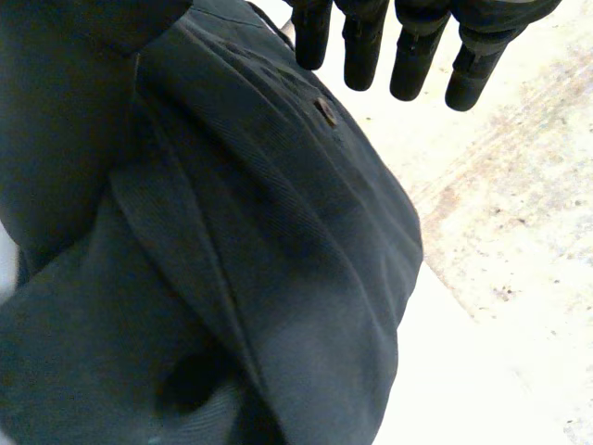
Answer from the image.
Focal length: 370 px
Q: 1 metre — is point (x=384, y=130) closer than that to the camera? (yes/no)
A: yes
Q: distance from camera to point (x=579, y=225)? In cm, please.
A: 55.8 centimetres
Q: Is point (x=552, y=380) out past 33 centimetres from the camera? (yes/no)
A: yes
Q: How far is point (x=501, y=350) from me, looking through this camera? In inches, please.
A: 23.1 inches
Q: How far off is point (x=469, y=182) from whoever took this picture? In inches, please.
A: 25.6 inches
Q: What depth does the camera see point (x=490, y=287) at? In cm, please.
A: 60.9 centimetres
